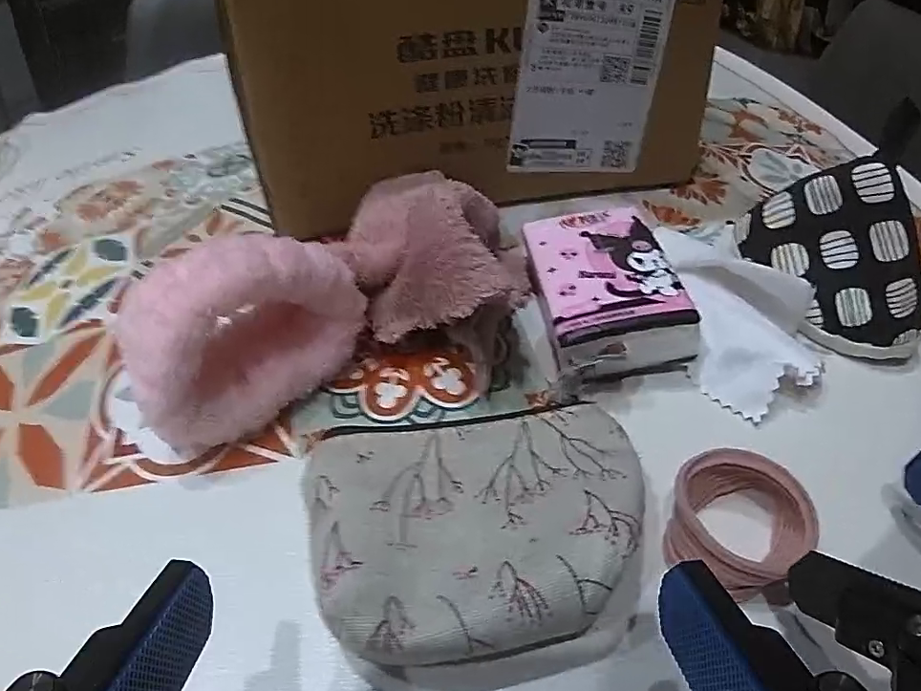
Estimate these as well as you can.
Question: Ranking the objects by how close they appear to the image's bottom edge, closest first, does the pink tissue pack near column 620, row 313 rank above the grey patterned pouch near column 460, row 541?
Answer: no

Question: Would cropping away the left half of the photo leave the part of the white cloth near column 753, row 309 in it?
Answer: yes

